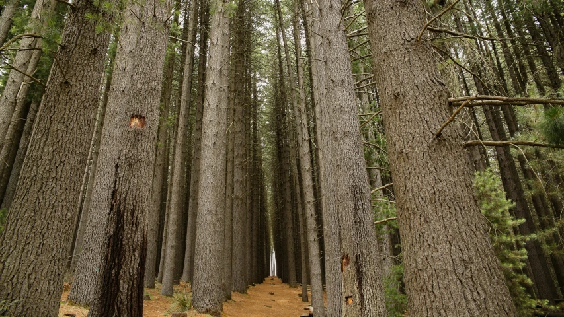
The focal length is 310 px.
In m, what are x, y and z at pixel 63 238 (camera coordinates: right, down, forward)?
(-2.39, 0.87, 3.34)

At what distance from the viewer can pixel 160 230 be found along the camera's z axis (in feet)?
69.9

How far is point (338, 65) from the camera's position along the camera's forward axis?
5273mm

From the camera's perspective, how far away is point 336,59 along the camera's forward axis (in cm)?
533

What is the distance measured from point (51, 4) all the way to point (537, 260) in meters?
17.7

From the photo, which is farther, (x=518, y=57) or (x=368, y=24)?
(x=518, y=57)

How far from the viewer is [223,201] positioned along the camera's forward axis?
9.55 meters

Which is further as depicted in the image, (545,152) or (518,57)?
(518,57)

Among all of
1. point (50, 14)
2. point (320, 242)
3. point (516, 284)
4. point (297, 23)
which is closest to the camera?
point (50, 14)

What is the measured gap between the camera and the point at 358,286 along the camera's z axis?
12.6 ft

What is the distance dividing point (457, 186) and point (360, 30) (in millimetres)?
4535

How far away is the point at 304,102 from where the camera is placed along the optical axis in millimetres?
10797

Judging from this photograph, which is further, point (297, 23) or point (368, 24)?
point (297, 23)

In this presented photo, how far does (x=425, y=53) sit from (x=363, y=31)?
4.54 meters

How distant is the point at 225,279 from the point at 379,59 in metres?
9.75

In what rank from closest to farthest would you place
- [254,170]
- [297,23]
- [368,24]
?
[368,24] < [297,23] < [254,170]

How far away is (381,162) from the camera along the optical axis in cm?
725

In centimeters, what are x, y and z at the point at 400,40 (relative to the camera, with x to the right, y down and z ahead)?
(102, -102, 264)

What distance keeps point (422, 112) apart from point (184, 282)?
10540mm

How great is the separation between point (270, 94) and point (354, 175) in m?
17.3

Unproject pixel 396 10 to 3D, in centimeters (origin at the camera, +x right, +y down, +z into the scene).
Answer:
(103, -133, 274)

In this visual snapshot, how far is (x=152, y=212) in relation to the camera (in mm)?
10766

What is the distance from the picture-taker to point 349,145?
4.75 metres
